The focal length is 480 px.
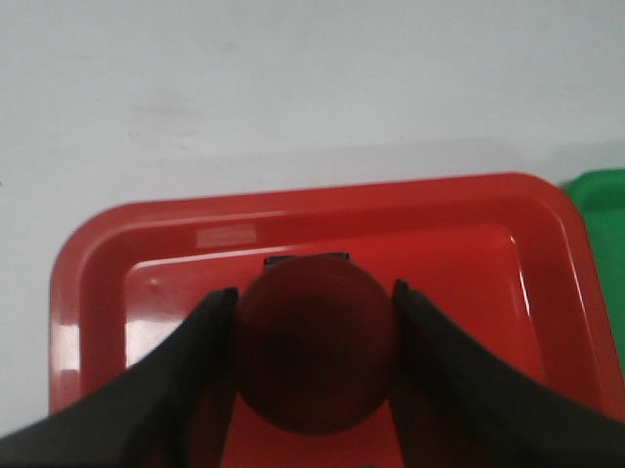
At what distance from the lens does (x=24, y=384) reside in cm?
22.6

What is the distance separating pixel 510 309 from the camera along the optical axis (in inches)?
10.83

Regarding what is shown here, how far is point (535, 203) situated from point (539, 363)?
3.49 inches

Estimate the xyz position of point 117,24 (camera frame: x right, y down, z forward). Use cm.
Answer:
(-11.2, -10.7, 27.6)

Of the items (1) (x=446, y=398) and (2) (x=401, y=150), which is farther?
(2) (x=401, y=150)

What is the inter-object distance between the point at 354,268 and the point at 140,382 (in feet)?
0.167

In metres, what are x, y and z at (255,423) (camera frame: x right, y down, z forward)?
(-0.028, 0.104, 0.236)

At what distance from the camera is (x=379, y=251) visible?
26.9 cm

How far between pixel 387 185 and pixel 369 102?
0.070 metres

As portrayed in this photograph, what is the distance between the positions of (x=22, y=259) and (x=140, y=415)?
8.29 inches

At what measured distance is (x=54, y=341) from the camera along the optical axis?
20.2cm

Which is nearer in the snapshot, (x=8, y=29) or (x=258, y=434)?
(x=258, y=434)

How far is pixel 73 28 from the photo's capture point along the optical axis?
0.271 metres

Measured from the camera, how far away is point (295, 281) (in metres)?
0.104

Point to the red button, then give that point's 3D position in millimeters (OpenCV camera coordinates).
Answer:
(317, 356), at (1, 30, 100)

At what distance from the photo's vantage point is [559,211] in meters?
0.262

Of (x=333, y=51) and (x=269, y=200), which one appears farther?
(x=333, y=51)

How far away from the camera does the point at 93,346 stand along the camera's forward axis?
211 mm
